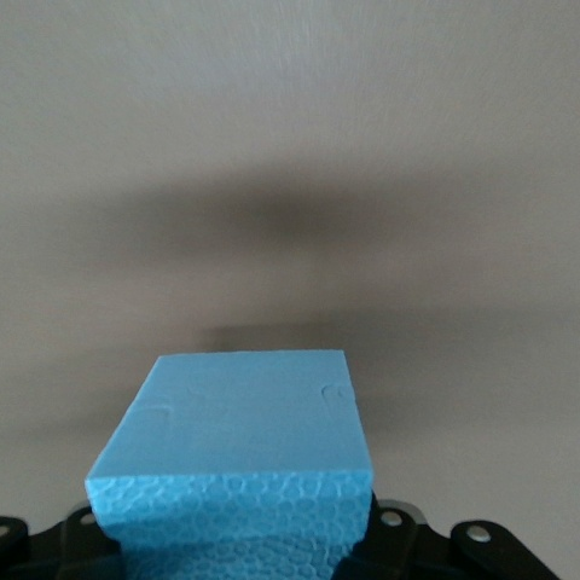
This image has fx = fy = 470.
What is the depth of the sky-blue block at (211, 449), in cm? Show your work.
True size ≈ 5.9 cm
Edge pixels: (102, 452), (367, 447)
Size in pixels = √((367 - 102)² + (452 - 447)²) = 265 px
Distance from the camera = focal length × true size / size in pixels = 470 × 5.9 / 265 = 10.5 cm
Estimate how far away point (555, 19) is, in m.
0.151
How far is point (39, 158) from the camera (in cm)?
16.8
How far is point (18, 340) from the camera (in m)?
0.197
